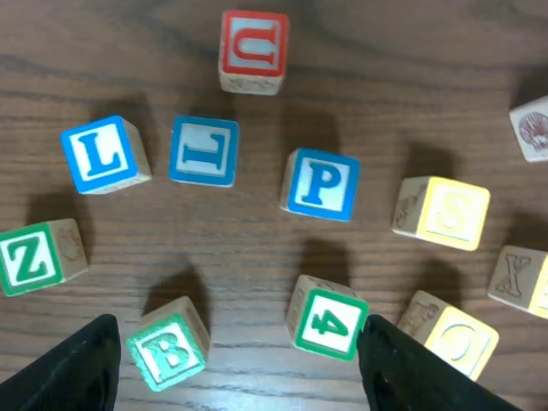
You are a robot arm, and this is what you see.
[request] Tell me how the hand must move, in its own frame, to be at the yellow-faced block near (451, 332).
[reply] 10.3 cm to the right, then 5.8 cm down, then 6.0 cm forward
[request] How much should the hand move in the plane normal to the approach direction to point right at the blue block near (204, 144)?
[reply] 1.4 cm to the left, then 2.2 cm up
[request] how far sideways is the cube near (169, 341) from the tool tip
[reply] 3.1 cm to the left
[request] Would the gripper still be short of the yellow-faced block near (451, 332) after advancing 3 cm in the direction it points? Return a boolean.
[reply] true
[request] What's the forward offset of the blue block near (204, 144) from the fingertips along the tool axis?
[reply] 9.6 cm
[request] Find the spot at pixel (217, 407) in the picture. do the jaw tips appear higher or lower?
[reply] higher
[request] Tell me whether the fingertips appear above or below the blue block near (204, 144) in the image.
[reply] below
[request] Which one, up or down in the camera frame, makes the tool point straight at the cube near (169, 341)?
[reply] down
